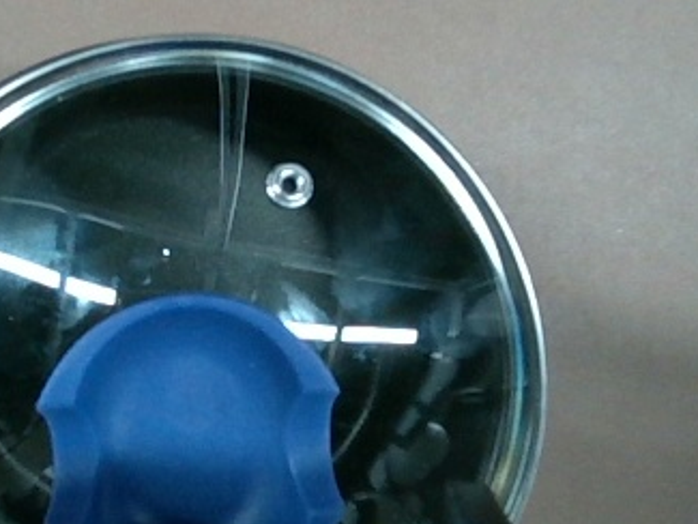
If you measured from the camera, would the blue knob seen at x=187, y=452 or the surface at x=155, y=185 be closer? The blue knob seen at x=187, y=452 is closer.
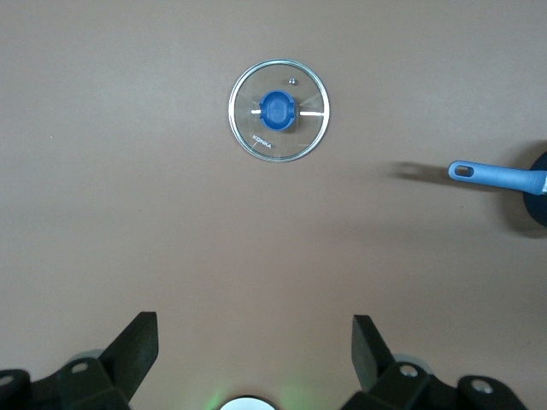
If you measured from the camera, would the table seen at x=254, y=330 or the surface at x=500, y=39 be closer? The surface at x=500, y=39 is closer.
